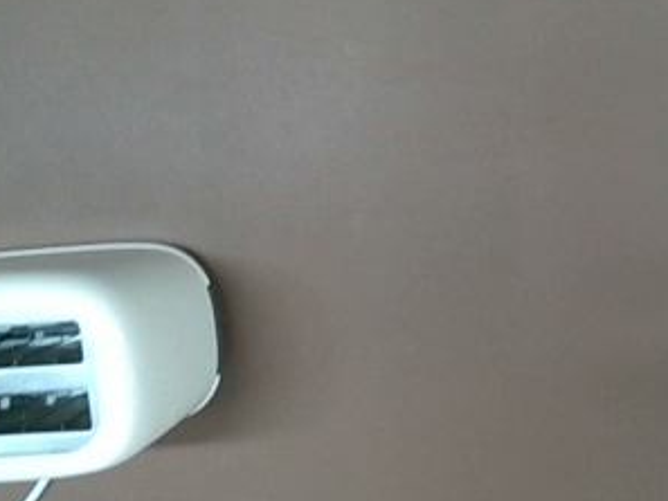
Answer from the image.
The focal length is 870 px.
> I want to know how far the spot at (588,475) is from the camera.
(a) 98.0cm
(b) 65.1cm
b
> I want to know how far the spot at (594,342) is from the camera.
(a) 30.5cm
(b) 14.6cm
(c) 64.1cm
c
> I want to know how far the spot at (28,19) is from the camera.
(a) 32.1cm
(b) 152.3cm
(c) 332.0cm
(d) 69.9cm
d
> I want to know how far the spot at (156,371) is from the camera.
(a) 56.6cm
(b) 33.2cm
a
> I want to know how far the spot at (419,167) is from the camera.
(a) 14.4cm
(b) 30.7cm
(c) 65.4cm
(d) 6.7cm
c
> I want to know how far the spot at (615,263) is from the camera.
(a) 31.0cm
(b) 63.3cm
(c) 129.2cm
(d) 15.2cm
b
